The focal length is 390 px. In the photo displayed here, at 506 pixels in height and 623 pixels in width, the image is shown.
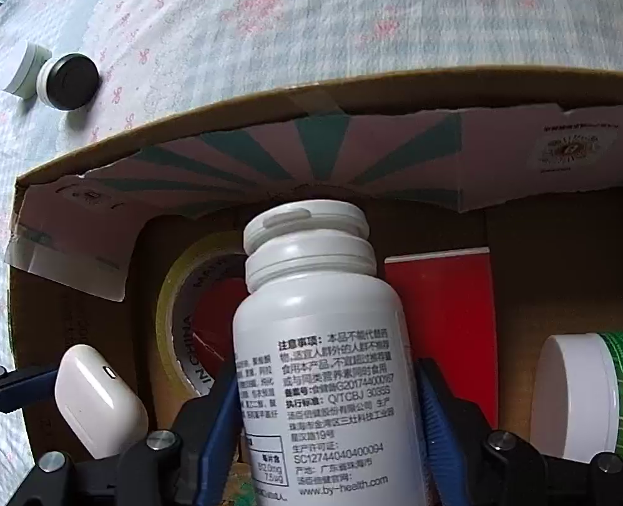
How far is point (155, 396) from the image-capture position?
224 millimetres

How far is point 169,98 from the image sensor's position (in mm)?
240

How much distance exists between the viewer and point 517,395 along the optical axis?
14.4 centimetres

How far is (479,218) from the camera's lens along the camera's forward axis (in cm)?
15.8

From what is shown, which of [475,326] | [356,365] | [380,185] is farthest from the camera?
[380,185]

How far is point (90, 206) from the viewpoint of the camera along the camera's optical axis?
189 mm

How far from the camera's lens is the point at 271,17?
0.21m

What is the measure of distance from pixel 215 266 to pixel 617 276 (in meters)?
0.18

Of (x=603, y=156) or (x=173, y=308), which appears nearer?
(x=603, y=156)

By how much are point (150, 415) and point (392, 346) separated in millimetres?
203

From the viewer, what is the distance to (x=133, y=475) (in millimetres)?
65

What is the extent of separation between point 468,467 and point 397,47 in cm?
19.2

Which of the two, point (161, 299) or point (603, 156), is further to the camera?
point (161, 299)

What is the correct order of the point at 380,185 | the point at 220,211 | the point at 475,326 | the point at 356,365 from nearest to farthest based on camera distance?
1. the point at 356,365
2. the point at 475,326
3. the point at 380,185
4. the point at 220,211

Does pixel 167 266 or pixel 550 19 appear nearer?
pixel 550 19

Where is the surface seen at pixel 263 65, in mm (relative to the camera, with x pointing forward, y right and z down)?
(211, -29, -113)

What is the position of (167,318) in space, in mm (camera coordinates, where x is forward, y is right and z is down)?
(178, -71, 32)

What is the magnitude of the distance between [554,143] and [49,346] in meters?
0.25

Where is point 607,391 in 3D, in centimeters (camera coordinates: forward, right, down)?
(8.7, 9.1, 4.2)

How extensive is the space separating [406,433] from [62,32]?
0.51 meters

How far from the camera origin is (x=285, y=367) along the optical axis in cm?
8.9

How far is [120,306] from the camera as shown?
0.22m

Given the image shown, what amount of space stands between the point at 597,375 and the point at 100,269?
0.816 ft
